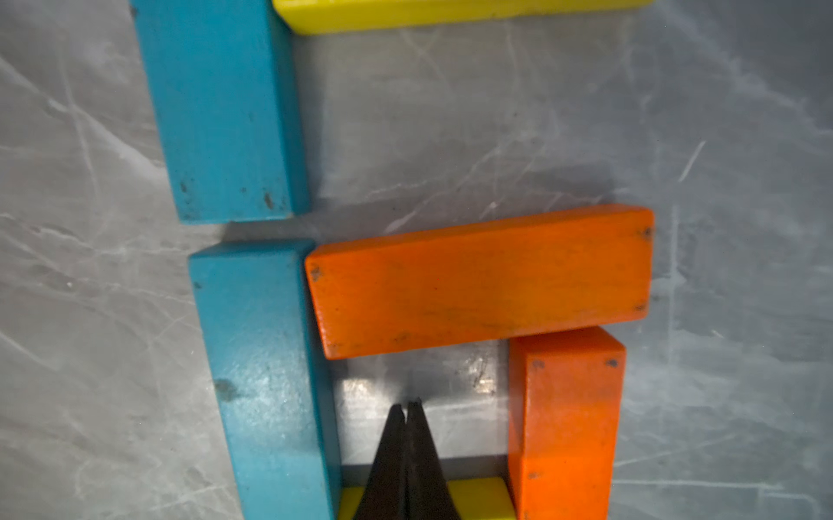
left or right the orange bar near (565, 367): Right.
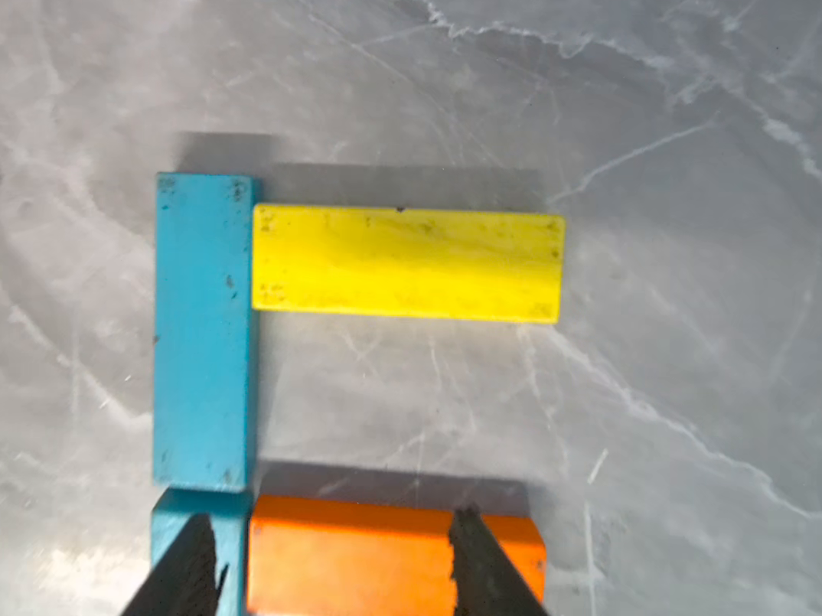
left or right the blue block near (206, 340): Left.
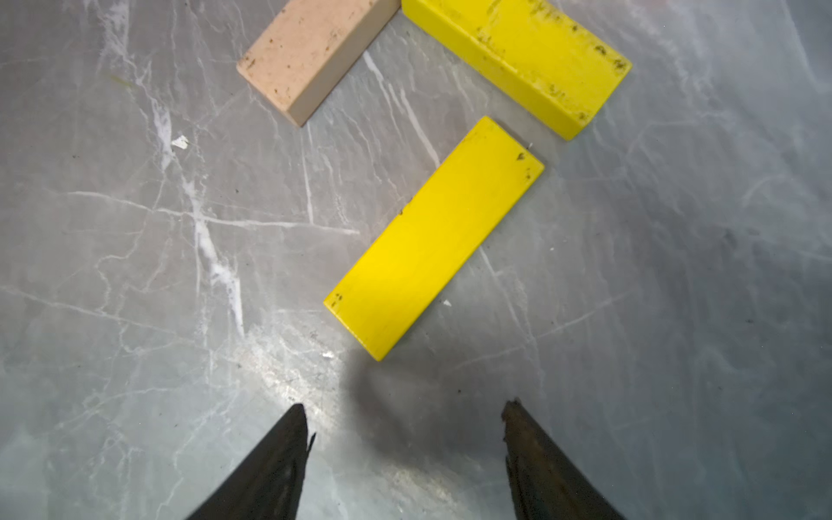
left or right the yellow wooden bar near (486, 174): Right.
